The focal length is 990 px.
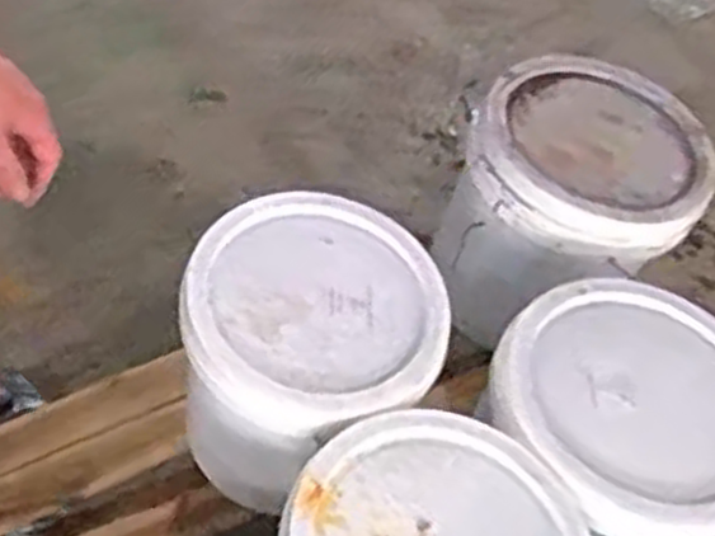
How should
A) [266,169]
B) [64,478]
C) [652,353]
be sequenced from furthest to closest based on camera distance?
[266,169] → [64,478] → [652,353]

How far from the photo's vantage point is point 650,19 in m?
2.600

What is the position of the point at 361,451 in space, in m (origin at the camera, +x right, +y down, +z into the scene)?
(0.000, 0.191, 1.071)

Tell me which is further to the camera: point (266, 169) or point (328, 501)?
point (266, 169)

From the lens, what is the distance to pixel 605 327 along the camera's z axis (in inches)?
49.05

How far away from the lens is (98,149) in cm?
195.6

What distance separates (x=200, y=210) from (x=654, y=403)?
933mm

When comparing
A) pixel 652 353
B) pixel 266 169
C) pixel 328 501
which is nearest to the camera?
pixel 328 501

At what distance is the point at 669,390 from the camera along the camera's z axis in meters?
1.221

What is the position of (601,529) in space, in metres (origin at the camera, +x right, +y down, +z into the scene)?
(0.246, 0.270, 1.120)

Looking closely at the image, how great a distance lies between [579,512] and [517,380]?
15.0cm

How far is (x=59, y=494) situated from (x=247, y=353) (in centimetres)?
46.3

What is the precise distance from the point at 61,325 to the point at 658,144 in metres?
0.963

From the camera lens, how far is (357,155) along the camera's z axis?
2013 millimetres

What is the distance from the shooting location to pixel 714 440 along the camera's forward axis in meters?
1.197

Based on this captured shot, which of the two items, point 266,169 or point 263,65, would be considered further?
point 263,65

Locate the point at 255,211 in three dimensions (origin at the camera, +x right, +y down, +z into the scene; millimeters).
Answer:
(-130, -72, 1261)

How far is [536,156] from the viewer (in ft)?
4.505

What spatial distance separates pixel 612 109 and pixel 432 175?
566 mm

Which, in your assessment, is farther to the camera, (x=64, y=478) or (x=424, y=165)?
(x=424, y=165)

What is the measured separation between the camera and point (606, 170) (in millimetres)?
1391

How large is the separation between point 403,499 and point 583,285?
0.371 meters

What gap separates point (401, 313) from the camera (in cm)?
118.9
